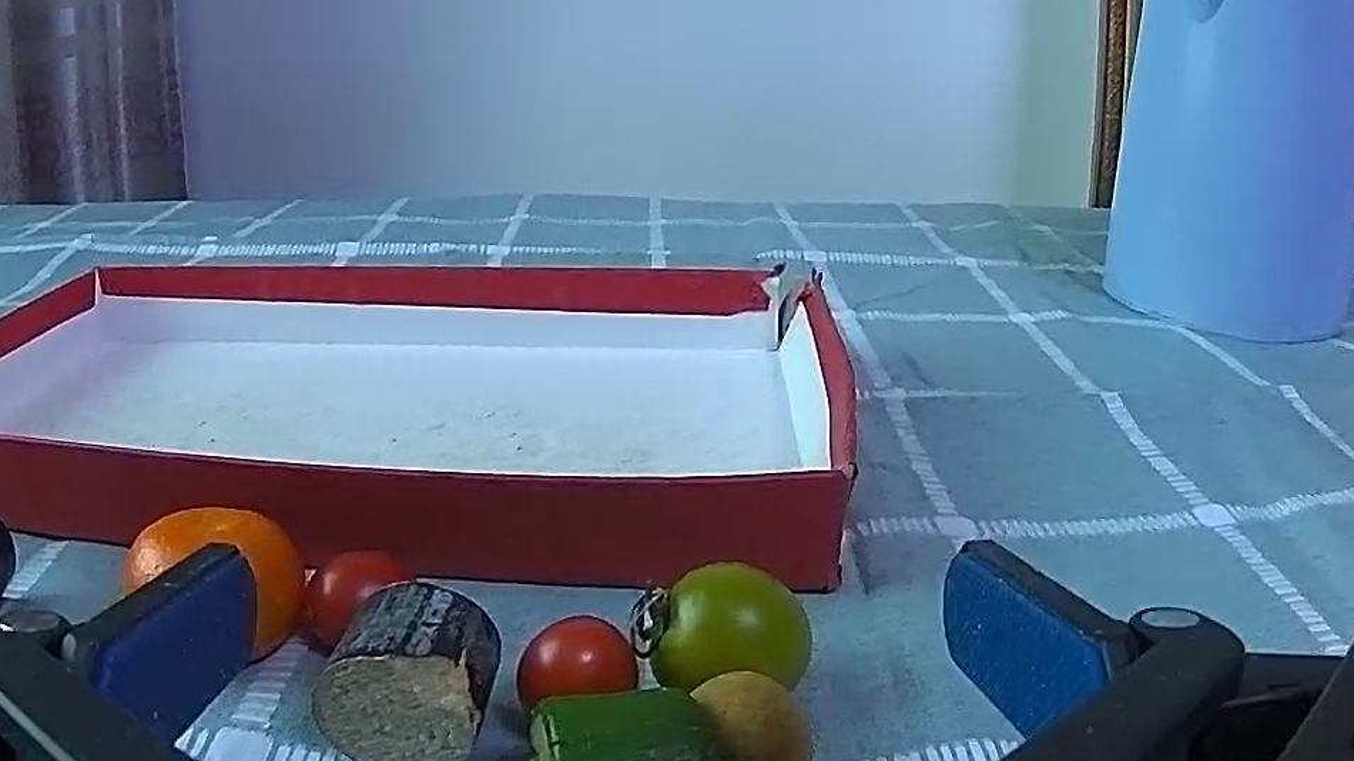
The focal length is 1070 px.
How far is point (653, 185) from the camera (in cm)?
125.6
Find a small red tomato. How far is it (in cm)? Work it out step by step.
Position in the image: (576, 661)
Edge pixels: (517, 669), (631, 647)
Size in pixels = sqrt((631 - 517)^2 + (669 - 647)^2) = 116 px
True size: about 2.4 cm
Depth = focal length * true size / size in pixels = 1070 * 2.4 / 116 = 22.1 cm
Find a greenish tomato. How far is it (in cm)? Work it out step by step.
Position in the image: (737, 629)
Edge pixels: (630, 625), (810, 625)
Size in pixels = 810 - 630 = 180 px
True size: about 3.9 cm
Depth = focal length * true size / size in pixels = 1070 * 3.9 / 180 = 23.2 cm
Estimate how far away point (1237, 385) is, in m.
0.397
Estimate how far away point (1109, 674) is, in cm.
8.8
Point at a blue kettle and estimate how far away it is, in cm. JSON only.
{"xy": [1236, 120], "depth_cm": 45.4}
